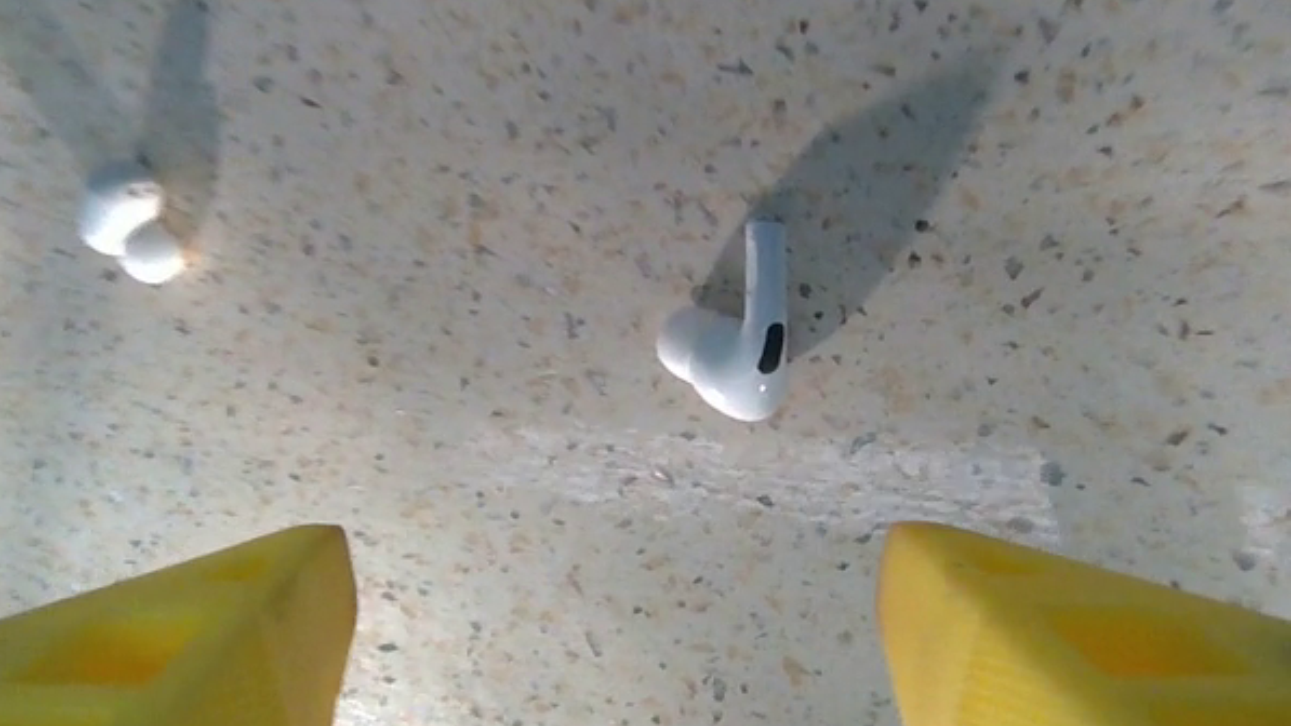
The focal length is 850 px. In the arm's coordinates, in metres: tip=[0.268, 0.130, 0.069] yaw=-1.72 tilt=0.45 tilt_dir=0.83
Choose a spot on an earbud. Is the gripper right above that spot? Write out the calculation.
Earbud: at (716, 353)
Spot straight below the gripper: (719, 412)
Offset right in the image ≈ 0.000 m
Offset up in the image ≈ 0.010 m
Image right, in the arm's axes = (cos(yaw), sin(yaw)) = (cos(-1.72), sin(-1.72)) = (-0.149, -0.989)
Image up, in the arm's axes = (-sin(yaw), cos(yaw)) = (0.989, -0.149)
Move = offset right * image right + offset up * image up = 0.000 * (-0.149, -0.989) + 0.010 * (0.989, -0.149) = (0.010, -0.001) m
Target = tip + move = (0.268, 0.130) + (0.010, -0.001) = (0.278, 0.129) m
Distance to move = sqrt(0.010^2 + (-0.001)^2) = 0.010 m
Lined up (within 0.02 m)? 0.010 < 0.02, so yes
